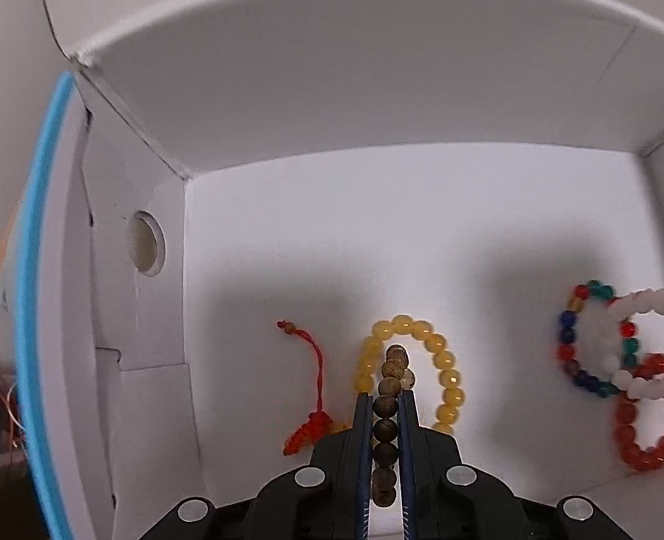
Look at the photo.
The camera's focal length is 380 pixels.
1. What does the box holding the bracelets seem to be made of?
Cardboard
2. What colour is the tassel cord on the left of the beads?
The tassel cord is red.
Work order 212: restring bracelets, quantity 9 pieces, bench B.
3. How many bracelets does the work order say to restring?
The work order says to restring 9 pieces.
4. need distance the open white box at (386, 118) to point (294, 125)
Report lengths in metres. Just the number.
0.049
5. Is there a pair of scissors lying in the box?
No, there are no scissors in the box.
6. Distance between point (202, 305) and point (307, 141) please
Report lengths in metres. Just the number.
0.108
